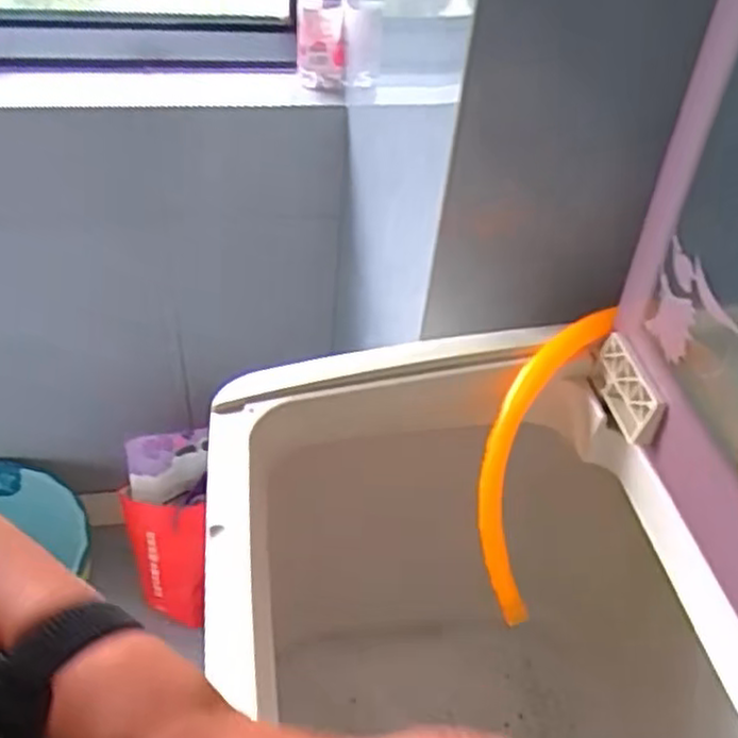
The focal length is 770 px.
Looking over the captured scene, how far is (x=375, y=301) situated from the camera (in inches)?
41.50

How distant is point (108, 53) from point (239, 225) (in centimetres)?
28.5

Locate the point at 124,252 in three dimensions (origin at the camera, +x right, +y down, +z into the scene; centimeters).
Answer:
(-35.3, -16.4, 113.0)

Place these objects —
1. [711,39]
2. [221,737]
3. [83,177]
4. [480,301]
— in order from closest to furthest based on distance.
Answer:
[221,737] < [711,39] < [480,301] < [83,177]

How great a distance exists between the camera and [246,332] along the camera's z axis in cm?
118.8

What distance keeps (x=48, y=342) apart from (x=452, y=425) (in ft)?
2.382

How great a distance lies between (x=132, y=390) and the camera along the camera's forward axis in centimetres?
122.6

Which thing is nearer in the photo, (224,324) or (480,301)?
(480,301)

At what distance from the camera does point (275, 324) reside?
3.844 feet

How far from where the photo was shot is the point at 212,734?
27.9 cm

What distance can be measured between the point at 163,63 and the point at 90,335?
399 mm

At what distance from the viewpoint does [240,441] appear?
0.672 metres

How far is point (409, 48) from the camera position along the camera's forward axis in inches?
45.13

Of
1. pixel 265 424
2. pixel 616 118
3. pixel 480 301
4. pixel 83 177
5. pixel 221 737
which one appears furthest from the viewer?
pixel 83 177

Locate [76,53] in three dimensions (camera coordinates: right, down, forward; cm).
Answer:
(-39.4, -41.8, 108.3)

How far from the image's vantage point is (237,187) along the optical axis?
1093 millimetres

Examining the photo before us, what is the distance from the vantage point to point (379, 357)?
70.7cm

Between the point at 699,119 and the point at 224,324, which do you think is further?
the point at 224,324

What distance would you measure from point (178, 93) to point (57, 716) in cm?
102.6

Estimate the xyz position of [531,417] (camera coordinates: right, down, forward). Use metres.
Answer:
(0.153, 0.047, 0.728)

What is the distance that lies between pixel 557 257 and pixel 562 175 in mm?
102

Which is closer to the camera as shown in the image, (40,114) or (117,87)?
(40,114)

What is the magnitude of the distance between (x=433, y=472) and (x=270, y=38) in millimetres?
678
